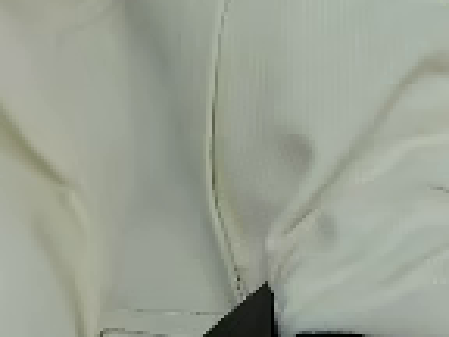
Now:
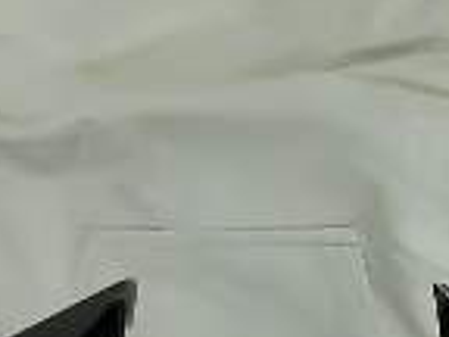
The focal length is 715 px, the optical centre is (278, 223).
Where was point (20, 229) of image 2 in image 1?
out of view
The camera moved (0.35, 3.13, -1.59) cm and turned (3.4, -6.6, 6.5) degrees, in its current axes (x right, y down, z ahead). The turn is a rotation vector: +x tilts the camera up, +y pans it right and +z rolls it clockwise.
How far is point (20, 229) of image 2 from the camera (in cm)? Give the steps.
In image 1: out of view, so can't triangulate
Depth ≈ 35.6 cm
